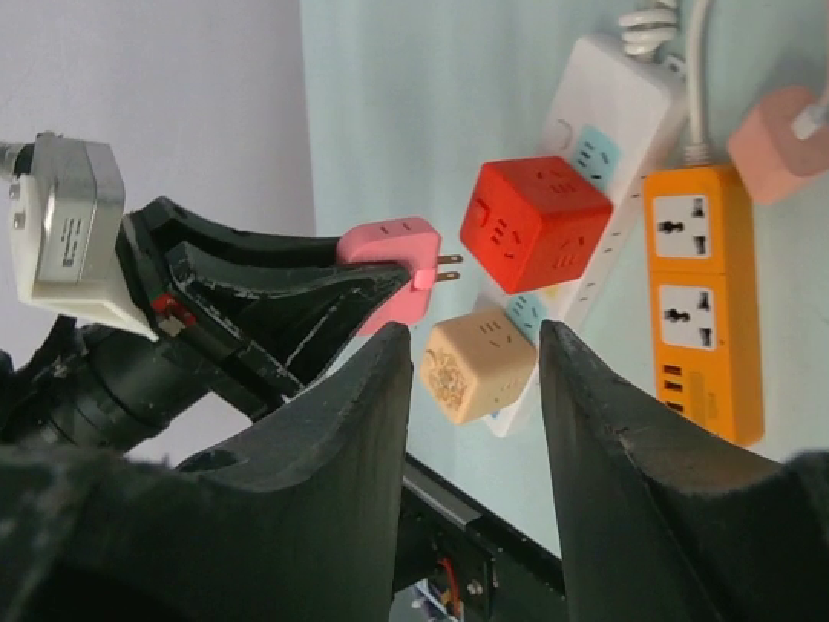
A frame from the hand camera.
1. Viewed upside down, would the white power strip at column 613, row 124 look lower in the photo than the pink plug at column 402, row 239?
yes
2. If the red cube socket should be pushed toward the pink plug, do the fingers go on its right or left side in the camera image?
right
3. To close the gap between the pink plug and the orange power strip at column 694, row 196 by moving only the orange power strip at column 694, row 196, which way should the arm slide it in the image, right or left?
left
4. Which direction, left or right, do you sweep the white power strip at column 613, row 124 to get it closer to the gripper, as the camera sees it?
left
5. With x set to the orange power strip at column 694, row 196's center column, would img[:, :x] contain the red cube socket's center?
yes
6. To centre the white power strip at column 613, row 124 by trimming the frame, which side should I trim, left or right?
left
